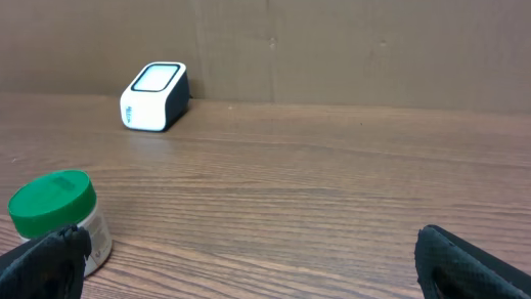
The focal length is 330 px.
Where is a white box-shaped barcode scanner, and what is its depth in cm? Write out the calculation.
Position in the image: (155, 98)
Edge pixels: (121, 96), (189, 96)
Span in pixels = 189 - 121 = 68 px
Actual span ≈ 12.0 cm
Distance = focal length × actual span / span in pixels = 330 × 12.0 / 68 = 58.2 cm
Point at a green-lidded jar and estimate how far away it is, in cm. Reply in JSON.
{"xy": [52, 203], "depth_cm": 27.8}
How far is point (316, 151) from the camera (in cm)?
48.3
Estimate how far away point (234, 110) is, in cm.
63.4
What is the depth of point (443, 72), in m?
0.552
